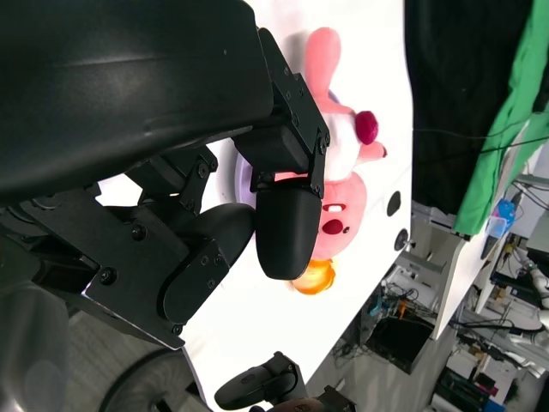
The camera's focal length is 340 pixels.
**Which sits closer to the camera, the spot at column 395, row 230 or the spot at column 241, row 225, in this frame?**
the spot at column 241, row 225

**Depth of the spot at column 214, row 70 from the viewer? (Unit: centimeters)**
about 7.7 cm

**How far does the spot at column 301, row 140 lie from the point of view of this shot? (Unit: centimeters)**
about 12.6 cm

**Which has the larger distance to the camera, the spot at column 515, row 338 or the spot at column 197, row 69?**
the spot at column 515, row 338

**how far is it the spot at column 197, row 69 to the spot at column 214, row 70
(Unit: centimeters)**
about 0.6 cm

